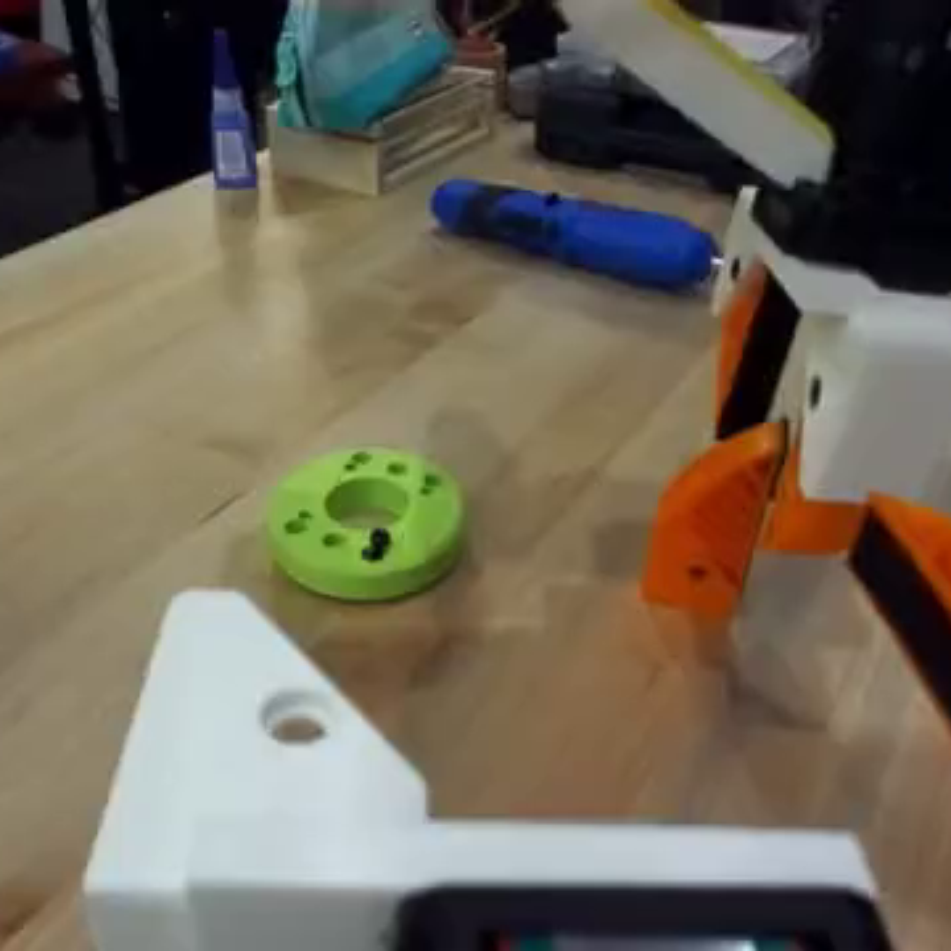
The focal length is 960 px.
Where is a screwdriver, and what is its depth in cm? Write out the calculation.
Location: (582, 233)
Edge pixels: (564, 266), (578, 199)
Span in the image = √((578 - 564)² + (266 - 199)²) = 68 px
Physical span ≈ 4.6 cm
Depth = focal length · physical span / span in the image = 960 · 4.6 / 68 = 64.9 cm
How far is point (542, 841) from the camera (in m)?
0.090
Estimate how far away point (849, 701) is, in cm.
37.1
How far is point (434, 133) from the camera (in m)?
0.827
